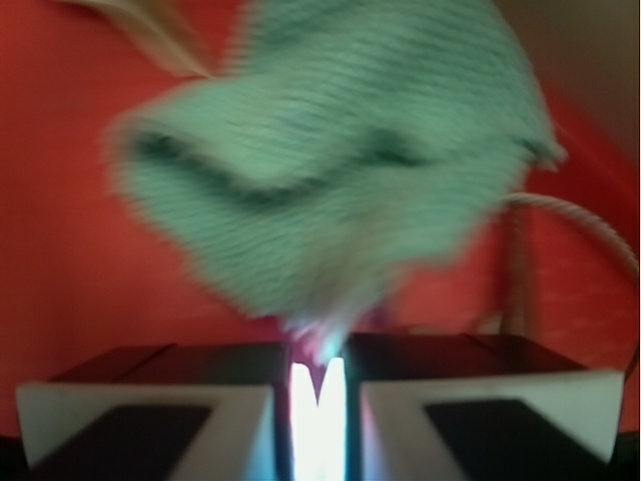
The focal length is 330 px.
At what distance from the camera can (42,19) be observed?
0.097 meters

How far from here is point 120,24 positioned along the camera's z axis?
101 mm

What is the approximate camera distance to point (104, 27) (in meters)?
0.100
